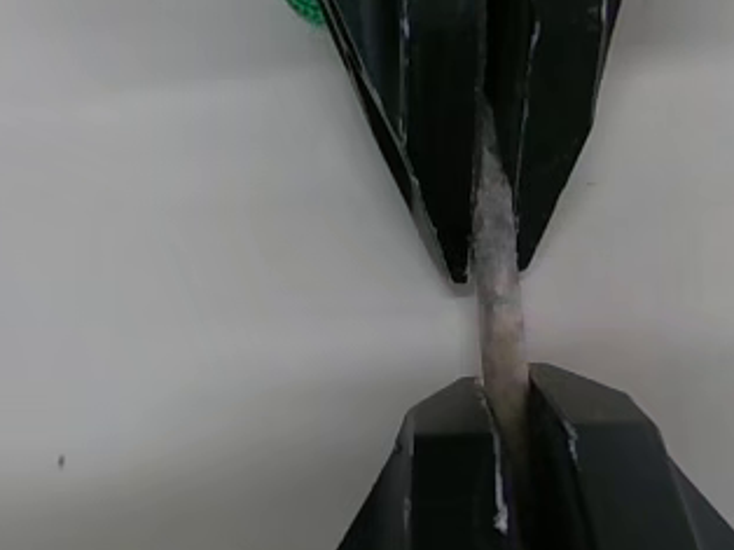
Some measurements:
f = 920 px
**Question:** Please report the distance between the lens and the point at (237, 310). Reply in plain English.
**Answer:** Roughly 98 mm.

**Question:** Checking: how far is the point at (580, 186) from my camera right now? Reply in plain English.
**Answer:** 102 mm from the camera.

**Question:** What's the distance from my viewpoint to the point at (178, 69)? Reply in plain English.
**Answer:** Estimated at 106 mm.

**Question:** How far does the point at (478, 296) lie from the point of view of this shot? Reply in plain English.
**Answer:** It's 98 mm away.

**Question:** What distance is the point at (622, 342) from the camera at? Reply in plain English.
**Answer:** Roughly 97 mm from the viewpoint.

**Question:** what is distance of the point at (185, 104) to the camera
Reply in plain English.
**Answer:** Depth: 105 mm.

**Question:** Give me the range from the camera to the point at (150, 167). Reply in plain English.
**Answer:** Somewhere near 103 mm.

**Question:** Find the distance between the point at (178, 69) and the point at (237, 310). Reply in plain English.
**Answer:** Best guess: 29 mm.

